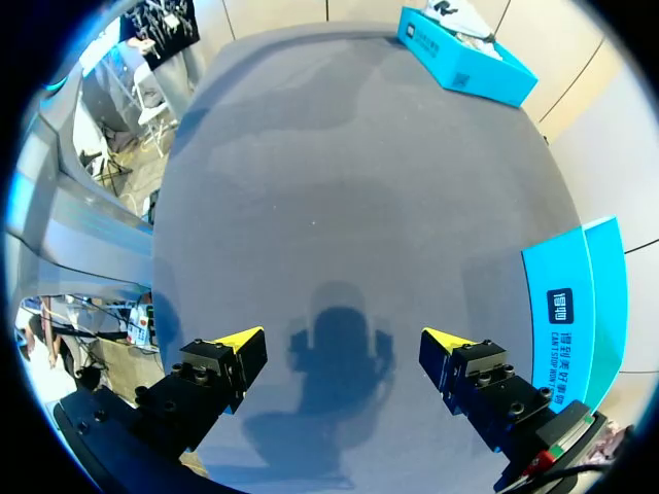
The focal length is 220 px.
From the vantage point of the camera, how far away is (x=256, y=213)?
29.1 cm

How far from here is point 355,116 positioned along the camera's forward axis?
13.16 inches

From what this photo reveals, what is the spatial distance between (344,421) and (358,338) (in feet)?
0.419

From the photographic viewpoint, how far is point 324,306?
26.6 centimetres

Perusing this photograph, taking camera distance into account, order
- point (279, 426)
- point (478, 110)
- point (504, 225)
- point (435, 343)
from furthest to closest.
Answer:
1. point (478, 110)
2. point (504, 225)
3. point (279, 426)
4. point (435, 343)

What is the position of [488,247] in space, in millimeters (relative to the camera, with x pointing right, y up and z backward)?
(227, 9, -286)

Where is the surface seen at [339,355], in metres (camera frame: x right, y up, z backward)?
(-0.006, -0.130, -0.253)

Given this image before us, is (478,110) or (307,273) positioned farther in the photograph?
(478,110)

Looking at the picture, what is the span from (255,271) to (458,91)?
1.971 feet

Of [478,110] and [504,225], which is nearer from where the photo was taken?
[504,225]

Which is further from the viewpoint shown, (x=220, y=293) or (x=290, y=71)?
(x=290, y=71)

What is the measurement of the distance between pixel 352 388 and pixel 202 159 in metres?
0.455

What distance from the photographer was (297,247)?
0.282 m

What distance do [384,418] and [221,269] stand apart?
31.1 cm

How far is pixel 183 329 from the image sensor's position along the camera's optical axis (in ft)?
0.821

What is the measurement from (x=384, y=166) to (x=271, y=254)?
0.213 meters

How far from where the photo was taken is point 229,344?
0.271 ft

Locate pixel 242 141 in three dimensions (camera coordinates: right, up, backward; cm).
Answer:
(-18.2, 20.1, -32.1)

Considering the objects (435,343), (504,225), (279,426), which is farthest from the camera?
(504,225)

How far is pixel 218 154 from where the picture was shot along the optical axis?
31.6cm

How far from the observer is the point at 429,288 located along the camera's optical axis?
10.72 inches

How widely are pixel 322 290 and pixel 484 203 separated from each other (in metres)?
0.296

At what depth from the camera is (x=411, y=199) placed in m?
0.300
